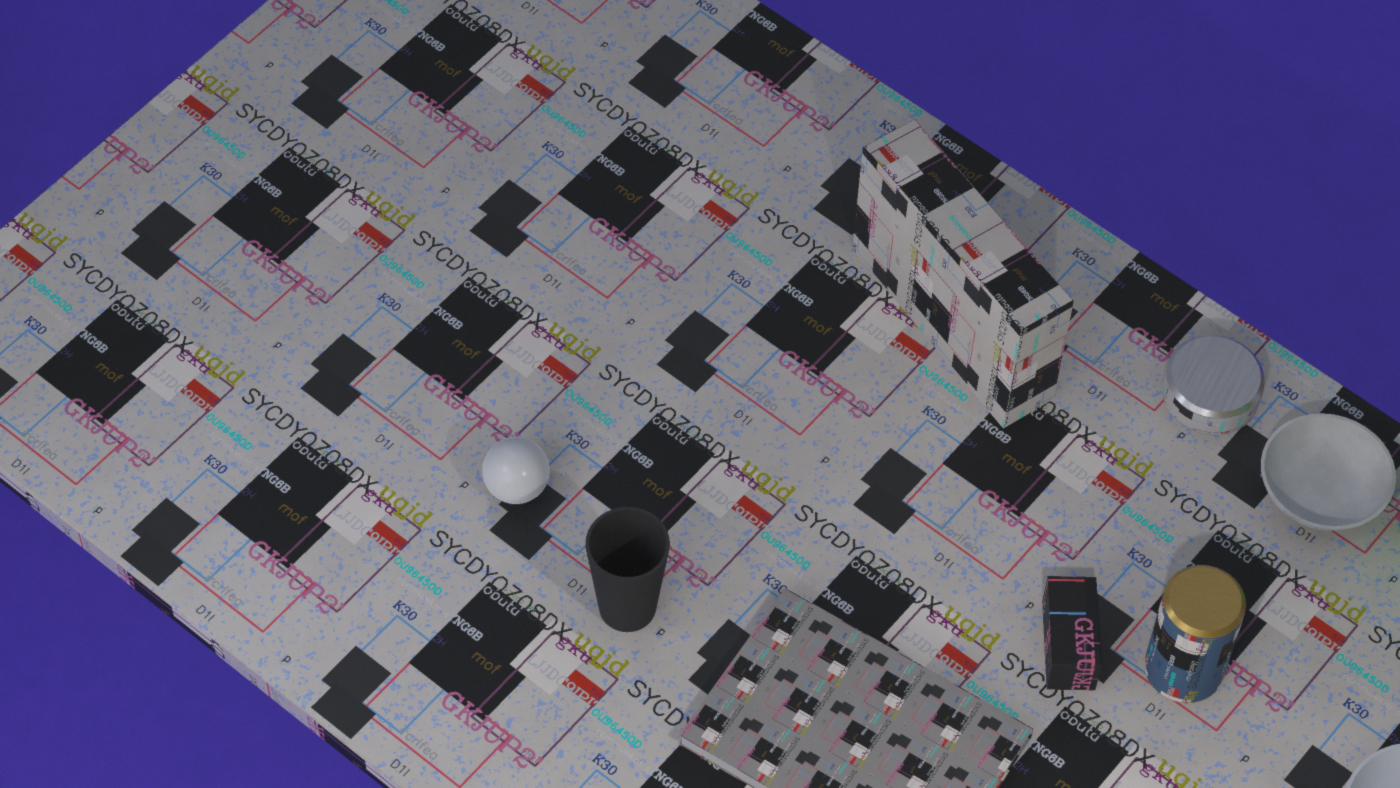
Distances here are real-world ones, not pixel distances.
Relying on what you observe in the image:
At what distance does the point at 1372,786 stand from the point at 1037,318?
467mm

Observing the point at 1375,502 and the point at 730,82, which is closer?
the point at 1375,502

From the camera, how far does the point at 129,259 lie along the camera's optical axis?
293.9 cm

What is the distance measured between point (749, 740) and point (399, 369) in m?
0.47

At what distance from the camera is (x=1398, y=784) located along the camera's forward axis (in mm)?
2682

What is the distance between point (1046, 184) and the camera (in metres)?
3.75

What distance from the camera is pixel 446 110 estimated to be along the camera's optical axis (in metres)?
3.03

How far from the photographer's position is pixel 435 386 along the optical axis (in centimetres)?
287.4

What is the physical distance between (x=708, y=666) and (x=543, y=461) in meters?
0.22

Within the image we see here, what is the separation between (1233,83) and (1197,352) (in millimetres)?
1041

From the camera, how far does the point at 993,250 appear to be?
2.77m

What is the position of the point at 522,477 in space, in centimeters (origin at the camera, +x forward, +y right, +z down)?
(277.0, -14.8, 7.0)

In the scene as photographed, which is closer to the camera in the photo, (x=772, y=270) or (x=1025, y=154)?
(x=772, y=270)

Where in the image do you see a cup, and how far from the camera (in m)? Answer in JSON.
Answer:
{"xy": [627, 565], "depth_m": 2.749}

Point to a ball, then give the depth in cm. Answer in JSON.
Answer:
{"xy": [515, 470], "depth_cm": 276.8}

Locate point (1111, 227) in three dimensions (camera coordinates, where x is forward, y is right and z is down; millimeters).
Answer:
(3725, 463, -187)

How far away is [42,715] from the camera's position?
3.38 meters

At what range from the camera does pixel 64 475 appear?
110.98 inches
